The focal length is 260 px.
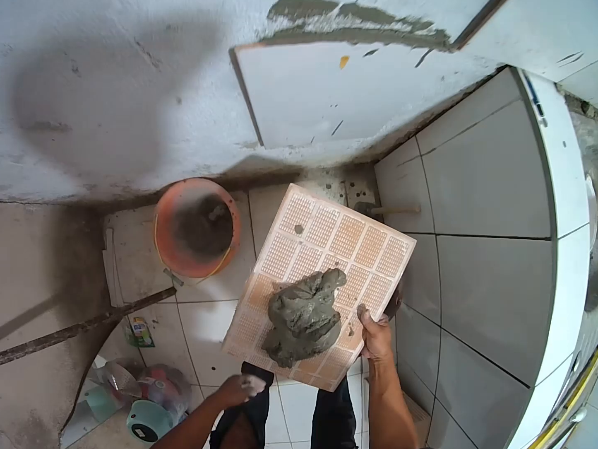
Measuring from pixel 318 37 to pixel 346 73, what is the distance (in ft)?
0.249

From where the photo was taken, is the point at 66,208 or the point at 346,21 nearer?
the point at 346,21

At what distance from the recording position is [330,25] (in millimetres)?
188

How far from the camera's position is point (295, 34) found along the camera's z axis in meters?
0.197

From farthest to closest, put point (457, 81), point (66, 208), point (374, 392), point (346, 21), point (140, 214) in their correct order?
1. point (140, 214)
2. point (66, 208)
3. point (374, 392)
4. point (457, 81)
5. point (346, 21)

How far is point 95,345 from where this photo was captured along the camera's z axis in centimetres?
61.5

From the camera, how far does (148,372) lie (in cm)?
80.5

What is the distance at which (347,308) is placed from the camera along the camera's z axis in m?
0.436

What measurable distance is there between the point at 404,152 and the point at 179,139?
1.862ft

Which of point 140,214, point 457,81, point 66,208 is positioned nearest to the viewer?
point 457,81

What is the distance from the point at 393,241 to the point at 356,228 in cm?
7.2

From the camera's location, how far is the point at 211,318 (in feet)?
2.994

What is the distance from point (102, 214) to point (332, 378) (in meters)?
1.055

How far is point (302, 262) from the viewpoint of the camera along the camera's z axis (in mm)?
434

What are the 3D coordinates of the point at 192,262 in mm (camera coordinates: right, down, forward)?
(-368, 134, 828)

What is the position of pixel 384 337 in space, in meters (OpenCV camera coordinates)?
(0.155, 0.204, 0.413)

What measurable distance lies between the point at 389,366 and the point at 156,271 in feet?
2.999

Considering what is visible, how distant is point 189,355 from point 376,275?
2.926 feet

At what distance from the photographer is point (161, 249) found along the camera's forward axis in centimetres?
72.7

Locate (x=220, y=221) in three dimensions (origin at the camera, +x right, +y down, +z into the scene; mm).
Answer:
(-279, -10, 883)

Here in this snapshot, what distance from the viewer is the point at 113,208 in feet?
2.821

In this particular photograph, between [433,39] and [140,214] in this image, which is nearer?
[433,39]

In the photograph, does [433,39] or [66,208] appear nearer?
[433,39]
